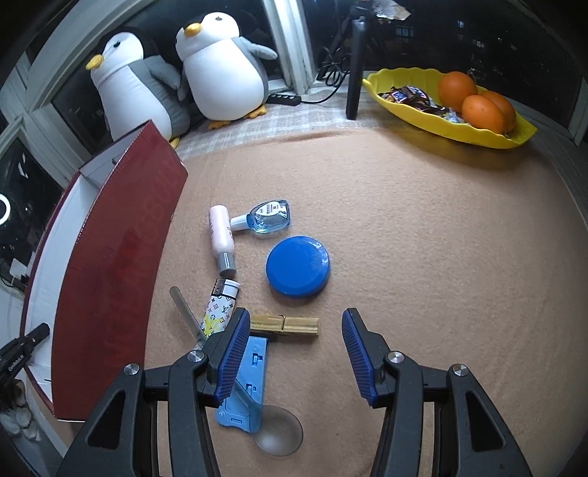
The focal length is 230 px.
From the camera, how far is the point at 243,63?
24.5 cm

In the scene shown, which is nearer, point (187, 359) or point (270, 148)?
point (187, 359)

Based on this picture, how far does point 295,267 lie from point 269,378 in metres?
0.09

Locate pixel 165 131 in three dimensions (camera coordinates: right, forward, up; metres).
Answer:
(-0.233, 0.315, 0.222)

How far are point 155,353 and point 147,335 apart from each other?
0.02m

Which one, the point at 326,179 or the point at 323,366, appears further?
the point at 326,179

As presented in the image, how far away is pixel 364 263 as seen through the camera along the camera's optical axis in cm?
18.0

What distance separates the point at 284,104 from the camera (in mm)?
334

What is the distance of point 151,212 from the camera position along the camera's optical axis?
0.690ft

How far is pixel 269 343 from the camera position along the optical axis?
0.541 feet

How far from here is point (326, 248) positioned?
0.19m

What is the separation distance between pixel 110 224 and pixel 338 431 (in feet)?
0.83

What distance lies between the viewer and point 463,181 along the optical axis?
198mm

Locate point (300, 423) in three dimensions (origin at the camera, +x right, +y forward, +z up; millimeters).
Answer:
(3, 130, -121)

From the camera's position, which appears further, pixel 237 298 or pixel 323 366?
pixel 237 298

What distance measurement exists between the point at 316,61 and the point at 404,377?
1.530ft

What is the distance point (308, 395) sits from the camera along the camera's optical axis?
142 millimetres

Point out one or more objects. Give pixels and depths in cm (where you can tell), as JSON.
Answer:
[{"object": "pink bottle", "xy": [221, 239], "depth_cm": 19.7}, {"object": "wooden clothespin", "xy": [290, 325], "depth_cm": 15.7}, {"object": "blue drop bottle", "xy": [266, 221], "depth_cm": 20.1}, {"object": "patterned lighter", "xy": [220, 306], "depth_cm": 17.5}, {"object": "clear spoon", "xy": [271, 429]}, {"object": "blue round lid", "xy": [297, 266], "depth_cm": 17.4}]
